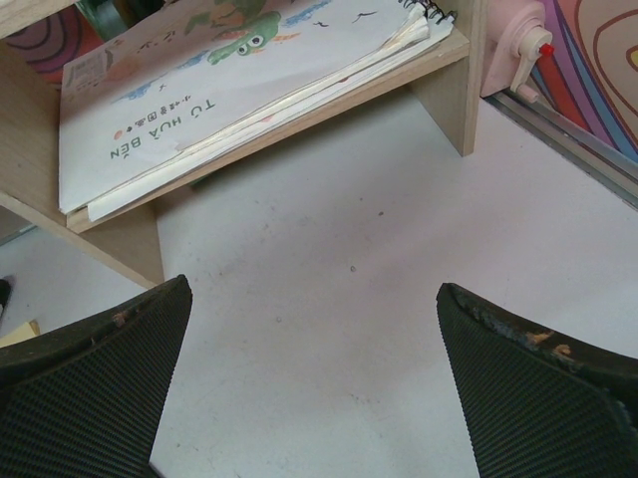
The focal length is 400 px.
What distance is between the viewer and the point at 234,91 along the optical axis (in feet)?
0.906

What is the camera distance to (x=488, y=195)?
34.5 cm

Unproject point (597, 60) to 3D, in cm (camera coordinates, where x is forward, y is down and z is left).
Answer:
(34.6, -16.2, -24.7)

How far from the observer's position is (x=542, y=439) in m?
0.081

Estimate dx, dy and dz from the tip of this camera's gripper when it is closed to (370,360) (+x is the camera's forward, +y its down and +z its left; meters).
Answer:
(0.156, 0.074, -0.042)

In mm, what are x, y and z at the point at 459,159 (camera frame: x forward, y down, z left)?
(370, -79, -133)

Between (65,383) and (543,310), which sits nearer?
(65,383)

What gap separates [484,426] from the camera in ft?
0.356

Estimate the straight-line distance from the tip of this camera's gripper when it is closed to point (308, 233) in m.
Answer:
0.226

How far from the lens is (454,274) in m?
0.320

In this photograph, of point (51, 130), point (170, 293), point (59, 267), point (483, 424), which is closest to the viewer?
point (483, 424)

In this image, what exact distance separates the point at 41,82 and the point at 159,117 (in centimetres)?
13.4

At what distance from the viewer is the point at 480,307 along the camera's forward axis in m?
0.115

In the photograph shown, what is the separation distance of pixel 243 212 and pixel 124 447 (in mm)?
317

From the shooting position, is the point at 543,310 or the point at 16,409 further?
the point at 543,310

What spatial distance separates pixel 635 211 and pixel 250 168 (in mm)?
350

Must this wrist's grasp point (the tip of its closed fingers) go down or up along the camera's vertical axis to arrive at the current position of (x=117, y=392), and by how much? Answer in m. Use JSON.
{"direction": "down", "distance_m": 0.019}

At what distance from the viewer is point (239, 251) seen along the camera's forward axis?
383 mm

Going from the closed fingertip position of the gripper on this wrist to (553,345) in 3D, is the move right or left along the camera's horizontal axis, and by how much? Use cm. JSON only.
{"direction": "right", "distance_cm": 5.3}

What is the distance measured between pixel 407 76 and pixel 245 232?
208 mm

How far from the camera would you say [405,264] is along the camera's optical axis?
0.335 meters

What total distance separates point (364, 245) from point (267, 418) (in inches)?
6.44

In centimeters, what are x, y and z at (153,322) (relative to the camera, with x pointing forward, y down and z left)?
(11.6, 2.3, 4.9)

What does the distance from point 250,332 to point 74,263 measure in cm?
23.6

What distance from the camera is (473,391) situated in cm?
11.7

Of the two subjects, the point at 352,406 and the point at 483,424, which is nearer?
the point at 483,424

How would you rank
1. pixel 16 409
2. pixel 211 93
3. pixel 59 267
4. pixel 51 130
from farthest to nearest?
pixel 59 267 > pixel 51 130 > pixel 211 93 > pixel 16 409
